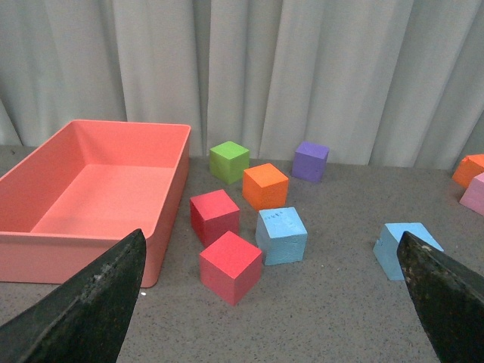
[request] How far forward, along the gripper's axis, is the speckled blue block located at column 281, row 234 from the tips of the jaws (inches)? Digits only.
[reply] 10.1
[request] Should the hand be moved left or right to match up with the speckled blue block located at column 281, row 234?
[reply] right
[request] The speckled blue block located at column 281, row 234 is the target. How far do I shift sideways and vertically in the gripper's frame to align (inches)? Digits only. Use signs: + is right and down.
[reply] [1.8, 8.0]
